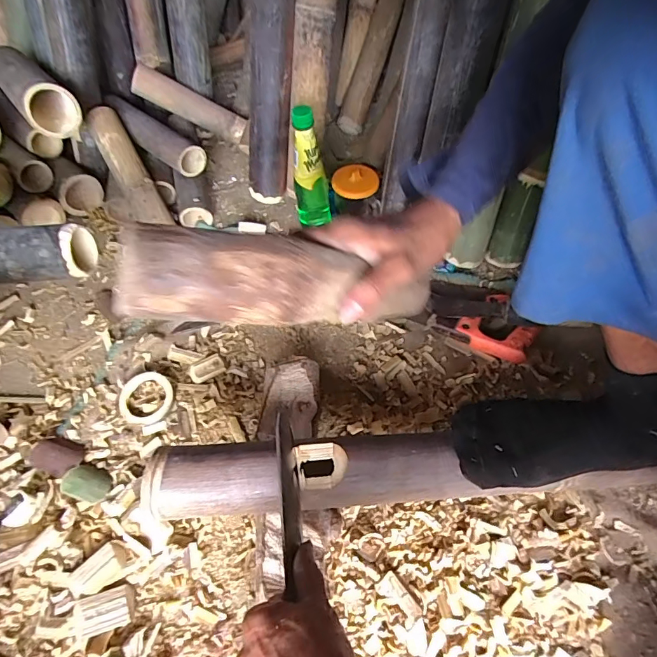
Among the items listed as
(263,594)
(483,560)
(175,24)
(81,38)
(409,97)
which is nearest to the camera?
(263,594)

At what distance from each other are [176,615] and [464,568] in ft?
1.043

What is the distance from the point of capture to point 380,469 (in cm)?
44.2

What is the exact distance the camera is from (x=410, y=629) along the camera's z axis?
44.2 cm

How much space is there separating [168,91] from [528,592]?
3.157 feet

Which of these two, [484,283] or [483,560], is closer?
[483,560]

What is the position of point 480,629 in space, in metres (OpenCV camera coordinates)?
(0.158, 0.313, 0.439)

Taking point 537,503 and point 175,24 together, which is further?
point 175,24

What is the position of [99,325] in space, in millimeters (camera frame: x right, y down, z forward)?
(-356, -4, 681)

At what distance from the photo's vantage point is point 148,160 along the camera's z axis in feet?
2.629

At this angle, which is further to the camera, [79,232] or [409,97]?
[409,97]

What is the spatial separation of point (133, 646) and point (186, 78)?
91.3 centimetres

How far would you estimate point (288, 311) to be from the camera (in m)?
0.323

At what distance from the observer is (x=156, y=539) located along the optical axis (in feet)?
1.637

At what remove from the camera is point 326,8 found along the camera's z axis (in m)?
0.627

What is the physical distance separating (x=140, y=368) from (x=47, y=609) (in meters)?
0.292

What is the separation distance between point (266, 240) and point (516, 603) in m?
0.456

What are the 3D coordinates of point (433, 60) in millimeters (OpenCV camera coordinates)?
(148, -378, 610)

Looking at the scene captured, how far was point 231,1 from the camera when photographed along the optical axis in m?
1.072

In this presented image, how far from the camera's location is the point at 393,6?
2.902ft

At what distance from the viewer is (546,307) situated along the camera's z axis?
0.986 feet

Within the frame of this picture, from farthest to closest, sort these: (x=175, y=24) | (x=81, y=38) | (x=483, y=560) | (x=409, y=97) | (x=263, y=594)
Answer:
(x=175, y=24)
(x=81, y=38)
(x=409, y=97)
(x=483, y=560)
(x=263, y=594)

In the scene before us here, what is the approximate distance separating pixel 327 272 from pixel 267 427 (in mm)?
273
